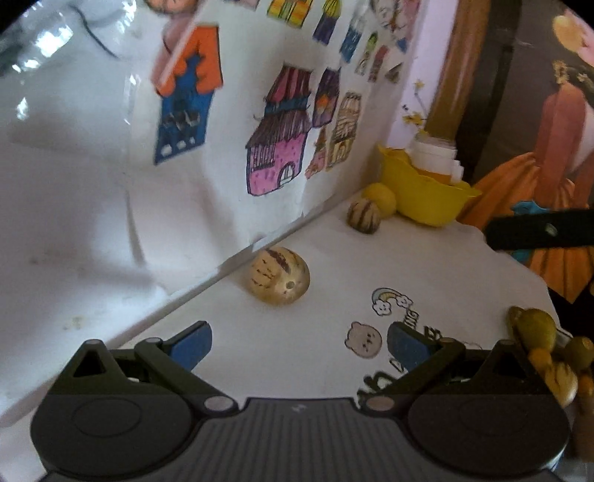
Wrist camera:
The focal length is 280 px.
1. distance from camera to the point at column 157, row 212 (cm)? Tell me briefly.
The camera is 14.1 cm from the point at column 157, row 212.
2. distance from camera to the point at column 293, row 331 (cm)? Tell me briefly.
The camera is 21.7 cm from the point at column 293, row 331.
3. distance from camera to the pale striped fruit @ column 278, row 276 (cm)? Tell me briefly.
The camera is 21.2 cm from the pale striped fruit @ column 278, row 276.
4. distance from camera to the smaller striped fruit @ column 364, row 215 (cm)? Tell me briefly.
The camera is 37.5 cm from the smaller striped fruit @ column 364, row 215.
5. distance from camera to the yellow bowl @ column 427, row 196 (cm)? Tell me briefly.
The camera is 41.6 cm from the yellow bowl @ column 427, row 196.
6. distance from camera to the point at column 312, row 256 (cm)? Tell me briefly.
The camera is 30.9 cm from the point at column 312, row 256.
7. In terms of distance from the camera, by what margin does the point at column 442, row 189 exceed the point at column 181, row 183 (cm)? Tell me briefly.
Roughly 24.2 cm.
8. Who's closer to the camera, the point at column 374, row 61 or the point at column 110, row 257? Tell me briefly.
Should be the point at column 110, row 257.
